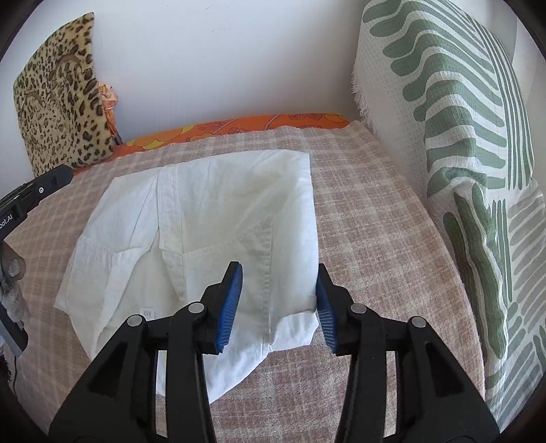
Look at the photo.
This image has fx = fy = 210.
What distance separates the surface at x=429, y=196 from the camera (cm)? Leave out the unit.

24.6

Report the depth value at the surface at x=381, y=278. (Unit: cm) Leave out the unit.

17.9

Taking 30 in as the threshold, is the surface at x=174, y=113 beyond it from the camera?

no

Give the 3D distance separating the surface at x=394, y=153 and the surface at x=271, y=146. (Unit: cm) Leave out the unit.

20.7

